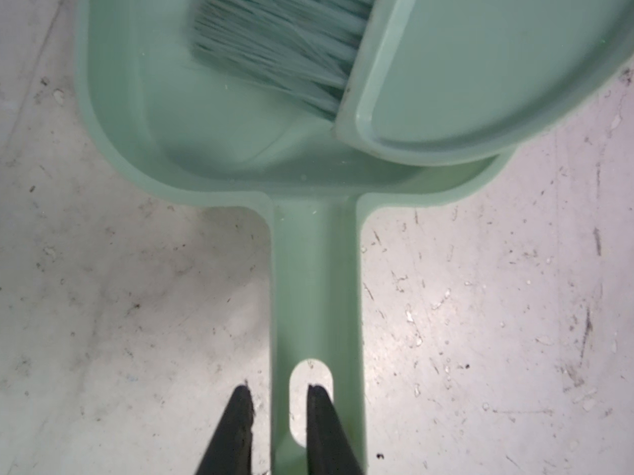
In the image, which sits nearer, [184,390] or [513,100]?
[513,100]

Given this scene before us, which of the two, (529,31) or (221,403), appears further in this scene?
(221,403)

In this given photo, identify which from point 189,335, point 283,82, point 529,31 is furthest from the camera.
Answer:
point 189,335

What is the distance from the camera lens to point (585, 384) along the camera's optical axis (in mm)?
166

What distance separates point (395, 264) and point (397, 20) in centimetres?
8.4

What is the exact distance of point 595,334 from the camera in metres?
0.16

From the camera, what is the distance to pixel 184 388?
135 millimetres

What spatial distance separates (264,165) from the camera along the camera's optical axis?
0.12m

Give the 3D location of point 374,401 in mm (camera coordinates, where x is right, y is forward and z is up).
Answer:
(23, 150, -63)

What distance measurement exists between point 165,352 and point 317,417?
77mm

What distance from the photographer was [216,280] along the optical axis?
0.433 feet

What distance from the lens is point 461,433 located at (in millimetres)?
159

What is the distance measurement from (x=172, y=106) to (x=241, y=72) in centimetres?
2.7

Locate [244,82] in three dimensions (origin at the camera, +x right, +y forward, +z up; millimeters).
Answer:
(-26, 117, 52)

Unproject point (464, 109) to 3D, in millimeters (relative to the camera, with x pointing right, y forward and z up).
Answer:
(39, 95, 33)

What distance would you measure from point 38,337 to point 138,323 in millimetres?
38

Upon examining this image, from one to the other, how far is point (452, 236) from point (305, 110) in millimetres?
77

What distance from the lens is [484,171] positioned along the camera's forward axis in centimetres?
10.0

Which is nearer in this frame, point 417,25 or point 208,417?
point 417,25

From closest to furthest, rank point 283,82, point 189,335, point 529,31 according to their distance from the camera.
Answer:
1. point 529,31
2. point 283,82
3. point 189,335

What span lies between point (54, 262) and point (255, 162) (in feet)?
0.28

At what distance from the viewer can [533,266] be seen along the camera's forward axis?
0.506 feet

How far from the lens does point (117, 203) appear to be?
122 mm
